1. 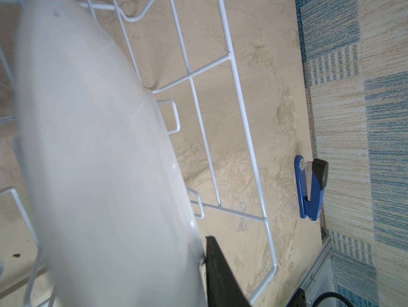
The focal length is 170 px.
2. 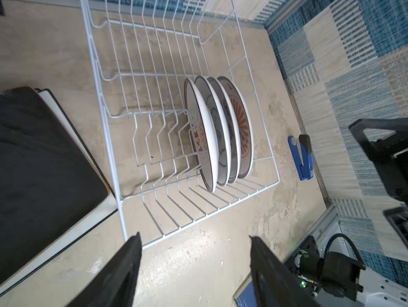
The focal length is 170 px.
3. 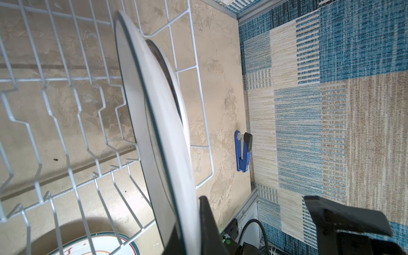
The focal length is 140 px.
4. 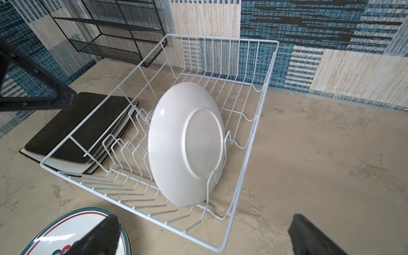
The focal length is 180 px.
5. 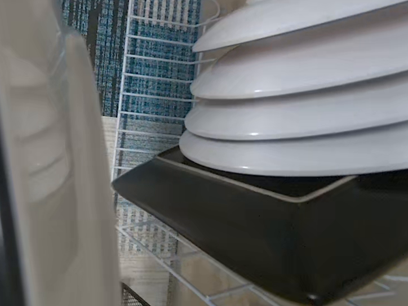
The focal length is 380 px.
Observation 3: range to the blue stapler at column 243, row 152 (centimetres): 55.4
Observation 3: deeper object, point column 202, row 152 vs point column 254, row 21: point column 254, row 21
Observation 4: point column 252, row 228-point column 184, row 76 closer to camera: point column 252, row 228
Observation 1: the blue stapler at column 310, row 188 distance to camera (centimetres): 44.8
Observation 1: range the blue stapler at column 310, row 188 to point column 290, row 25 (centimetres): 37.0
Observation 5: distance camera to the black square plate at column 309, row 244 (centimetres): 17.2
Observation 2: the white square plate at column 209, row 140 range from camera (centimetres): 23.1
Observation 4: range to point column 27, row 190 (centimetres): 41.1
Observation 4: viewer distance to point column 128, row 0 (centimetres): 50.8
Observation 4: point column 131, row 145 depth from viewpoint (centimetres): 45.1
